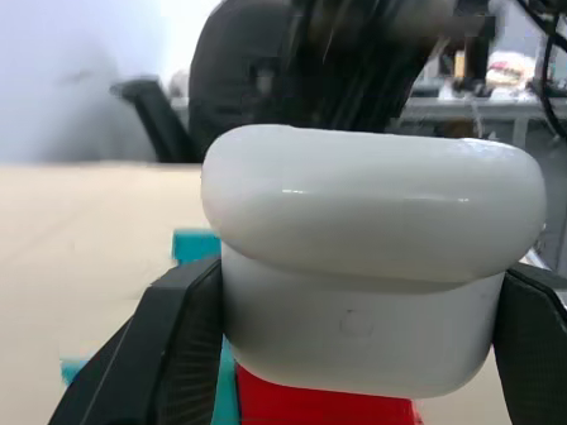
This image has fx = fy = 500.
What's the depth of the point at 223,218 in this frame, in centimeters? 7.9 cm
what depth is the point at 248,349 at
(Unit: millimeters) 91 mm
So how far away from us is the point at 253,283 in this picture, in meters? 0.086 m
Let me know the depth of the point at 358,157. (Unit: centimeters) 7.5 cm
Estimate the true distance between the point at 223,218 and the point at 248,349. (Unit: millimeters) 27 mm
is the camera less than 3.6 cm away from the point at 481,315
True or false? false
